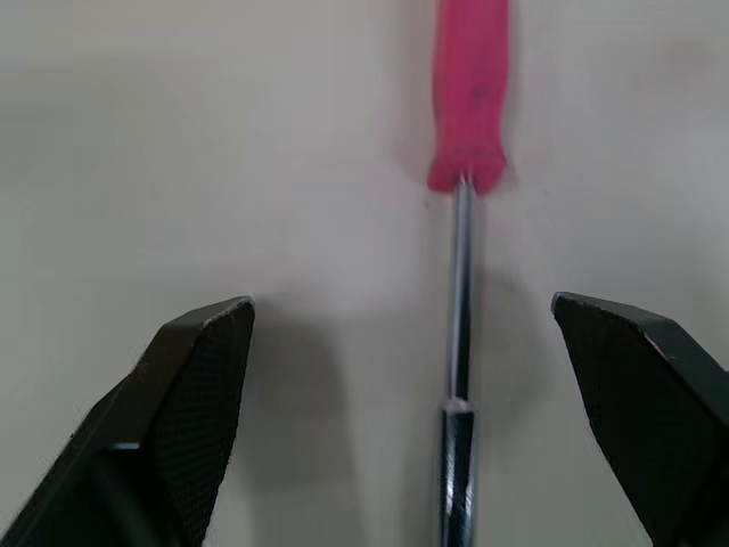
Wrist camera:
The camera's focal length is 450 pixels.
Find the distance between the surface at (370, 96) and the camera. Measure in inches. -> The surface at (370, 96) has a depth from the camera of 4.5in.
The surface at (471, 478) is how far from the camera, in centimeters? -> In camera coordinates, the surface at (471, 478) has a depth of 9.7cm.
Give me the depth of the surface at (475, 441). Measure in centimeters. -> The camera is separated from the surface at (475, 441) by 9.9cm.
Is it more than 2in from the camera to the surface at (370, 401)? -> yes
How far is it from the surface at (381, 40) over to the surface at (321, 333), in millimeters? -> The real-world distance between the surface at (381, 40) and the surface at (321, 333) is approximately 81mm.
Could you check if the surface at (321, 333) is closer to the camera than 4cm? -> no
